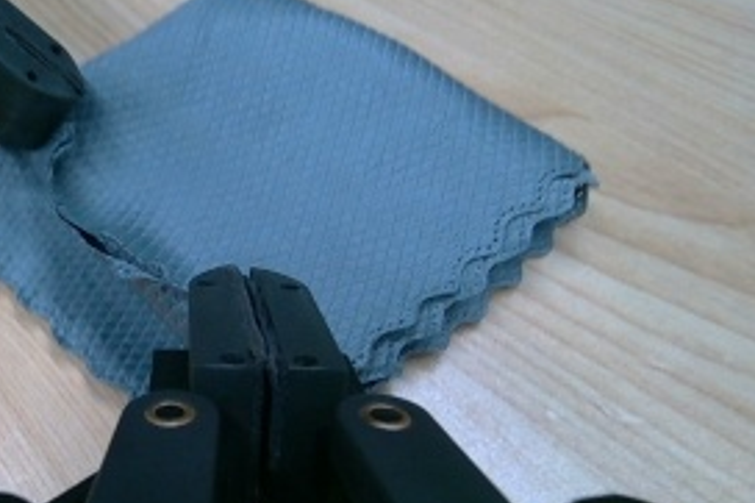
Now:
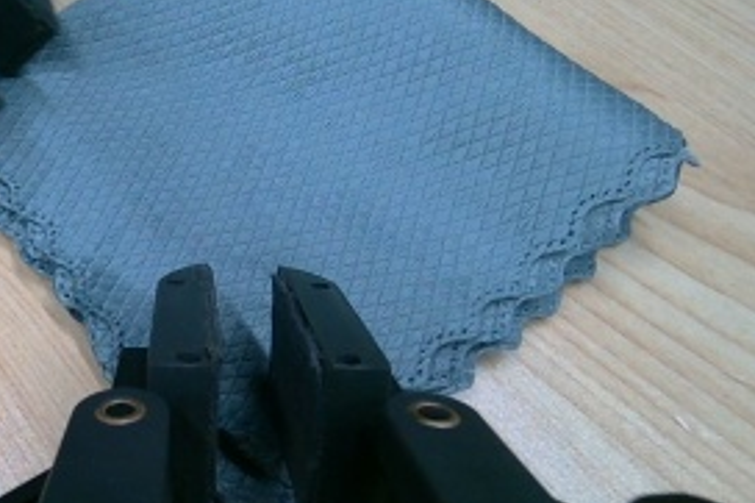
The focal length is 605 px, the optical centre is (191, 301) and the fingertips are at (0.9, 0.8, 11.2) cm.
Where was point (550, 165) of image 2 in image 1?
[474, 184]
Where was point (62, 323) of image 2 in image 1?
[55, 357]
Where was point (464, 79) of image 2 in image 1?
[400, 116]
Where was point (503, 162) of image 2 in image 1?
[435, 182]
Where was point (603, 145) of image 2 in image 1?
[517, 167]
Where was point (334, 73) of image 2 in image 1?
[291, 116]
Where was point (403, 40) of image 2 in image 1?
[348, 87]
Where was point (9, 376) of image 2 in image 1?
[11, 403]
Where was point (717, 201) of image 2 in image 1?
[638, 207]
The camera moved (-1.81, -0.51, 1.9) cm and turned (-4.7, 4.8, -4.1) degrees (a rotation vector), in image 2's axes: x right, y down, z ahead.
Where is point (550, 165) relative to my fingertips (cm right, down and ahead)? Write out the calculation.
Match in image 1: (474, 184)
Lens distortion: small
With the camera's turn undone = (474, 184) rotated by (4.7, -4.8, 4.1) degrees = (428, 155)
Disparity in x = 428 - 550 = -122 px
Pixels from centre = 428 - 191 = 237 px
Depth = (focal length × move right - pixels from centre × move ahead) / disparity = (605 × (-1.81) - 237 × 1.9) / (-122) = (-1095.05 - 450.3) / (-122) = -1545.35 / (-122) = 12.7 cm
Right of the camera = (x - centre x) × depth / focal length = (550 - 191) × 12.7 / 605 = 7.5 cm
Down from the camera = (y - centre y) × depth / focal length = (165 - 301) × 12.7 / 605 = -2.9 cm
Offset = (right, down, depth) - fingertips = (7.5, -2.9, 12.7) - (0.9, 0.8, 11.2) = (6.6, -3.7, 1.5) cm
Between the fingers? no
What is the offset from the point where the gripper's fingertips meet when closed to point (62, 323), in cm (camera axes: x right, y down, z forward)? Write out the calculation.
Match in image 1: (55, 357)
Lens distortion: small
With the camera's turn undone = (55, 357) rotated by (4.7, -4.8, 4.1) degrees = (-1, 296)
Disparity in x = -1 - 62 = -63 px
Pixels from centre = -1 - 191 = -192 px
Depth = (focal length × move right - pixels from centre × move ahead) / disparity = (605 × (-1.81) - (-192) × 1.9) / (-63) = (-1095.05 - (-364.8)) / (-63) = -730.25 / (-63) = 11.6 cm
Right of the camera = (x - centre x) × depth / focal length = (62 - 191) × 11.6 / 605 = -2.5 cm
Down from the camera = (y - centre y) × depth / focal length = (323 - 301) × 11.6 / 605 = 0.4 cm
Offset = (right, down, depth) - fingertips = (-2.5, 0.4, 11.6) - (0.9, 0.8, 11.2) = (-3.4, -0.4, 0.4) cm
Between the fingers? maybe
